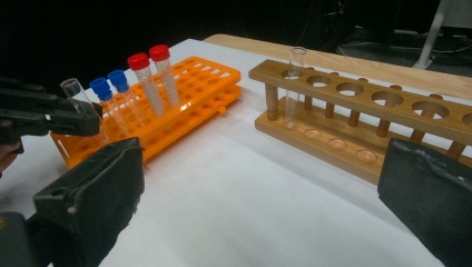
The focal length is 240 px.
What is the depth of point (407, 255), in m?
0.18
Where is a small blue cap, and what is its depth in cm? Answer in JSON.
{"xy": [99, 85], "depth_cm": 23.3}
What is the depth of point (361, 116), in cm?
30.7
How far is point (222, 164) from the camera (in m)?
0.29
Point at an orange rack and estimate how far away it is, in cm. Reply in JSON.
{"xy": [207, 80], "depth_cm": 34.5}
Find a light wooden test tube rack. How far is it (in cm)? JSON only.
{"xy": [346, 141], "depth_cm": 26.2}
